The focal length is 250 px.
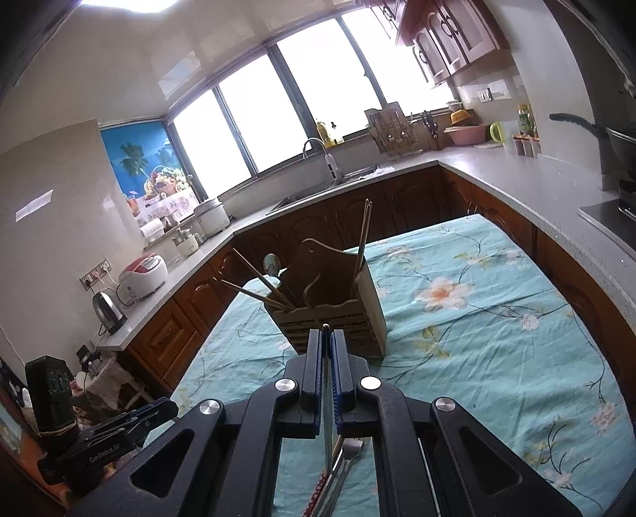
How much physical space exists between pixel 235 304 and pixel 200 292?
680mm

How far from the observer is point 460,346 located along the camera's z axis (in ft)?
0.900

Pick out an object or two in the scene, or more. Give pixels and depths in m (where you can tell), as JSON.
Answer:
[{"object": "thin metal chopstick", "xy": [326, 398]}, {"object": "holder", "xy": [338, 318], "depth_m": 0.301}]

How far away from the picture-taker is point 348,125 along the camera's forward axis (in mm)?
1607

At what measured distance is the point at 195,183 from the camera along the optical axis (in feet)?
6.671

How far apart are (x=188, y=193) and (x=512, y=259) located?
240.0 centimetres

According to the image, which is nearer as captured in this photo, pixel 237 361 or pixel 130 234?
pixel 237 361

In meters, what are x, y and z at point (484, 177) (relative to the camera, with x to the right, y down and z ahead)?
(0.516, -0.301, 0.615)

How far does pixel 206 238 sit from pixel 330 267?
69.75 inches

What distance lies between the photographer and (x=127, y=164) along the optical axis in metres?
1.336

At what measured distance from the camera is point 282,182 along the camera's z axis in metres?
1.855

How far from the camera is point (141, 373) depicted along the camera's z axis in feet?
2.699

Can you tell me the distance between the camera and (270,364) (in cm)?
39.3

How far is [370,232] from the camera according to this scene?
4.449 feet

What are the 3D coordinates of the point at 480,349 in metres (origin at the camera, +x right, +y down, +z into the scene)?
(0.201, 0.098, 0.253)

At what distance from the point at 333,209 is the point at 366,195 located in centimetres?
20.2

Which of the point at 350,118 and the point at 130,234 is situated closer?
the point at 130,234

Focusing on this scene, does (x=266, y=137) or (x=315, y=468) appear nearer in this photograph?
(x=315, y=468)
